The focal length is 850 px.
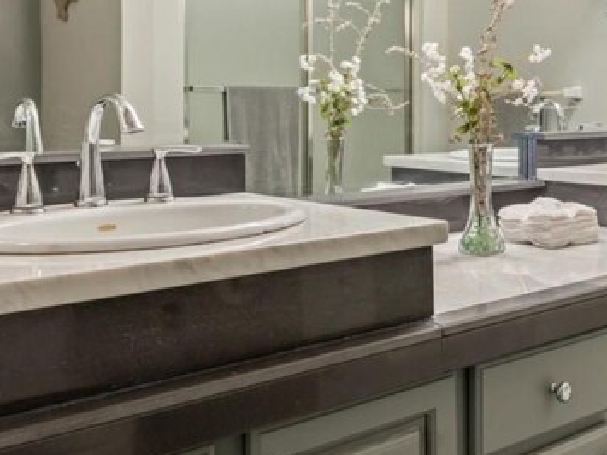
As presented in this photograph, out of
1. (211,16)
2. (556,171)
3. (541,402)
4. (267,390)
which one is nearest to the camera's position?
(267,390)

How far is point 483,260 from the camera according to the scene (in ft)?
5.71

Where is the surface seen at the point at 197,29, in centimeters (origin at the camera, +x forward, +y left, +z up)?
(175, 22, 41)

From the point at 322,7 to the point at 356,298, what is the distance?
38.3 inches

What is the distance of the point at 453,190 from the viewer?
6.98 feet

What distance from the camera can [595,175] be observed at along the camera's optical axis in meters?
2.15

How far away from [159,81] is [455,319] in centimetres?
81

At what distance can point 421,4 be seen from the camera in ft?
6.86

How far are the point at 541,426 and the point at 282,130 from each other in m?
0.86

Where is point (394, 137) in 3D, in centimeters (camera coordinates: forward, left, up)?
(208, -22, 22)

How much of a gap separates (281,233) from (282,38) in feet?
2.75

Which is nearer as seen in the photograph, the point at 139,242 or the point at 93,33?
the point at 139,242

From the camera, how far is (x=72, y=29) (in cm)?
155

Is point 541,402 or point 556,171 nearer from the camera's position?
point 541,402

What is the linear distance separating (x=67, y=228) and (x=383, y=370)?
558 millimetres

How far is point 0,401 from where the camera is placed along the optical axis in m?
0.89

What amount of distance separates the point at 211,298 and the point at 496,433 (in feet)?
1.82

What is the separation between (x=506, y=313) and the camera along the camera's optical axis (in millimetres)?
1297

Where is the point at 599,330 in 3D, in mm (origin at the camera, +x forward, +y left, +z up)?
(1456, -515, -180)

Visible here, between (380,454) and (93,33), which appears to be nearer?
(380,454)

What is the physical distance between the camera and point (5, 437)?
33.9 inches

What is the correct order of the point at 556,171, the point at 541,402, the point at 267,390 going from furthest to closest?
the point at 556,171 → the point at 541,402 → the point at 267,390

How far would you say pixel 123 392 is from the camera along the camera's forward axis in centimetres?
96
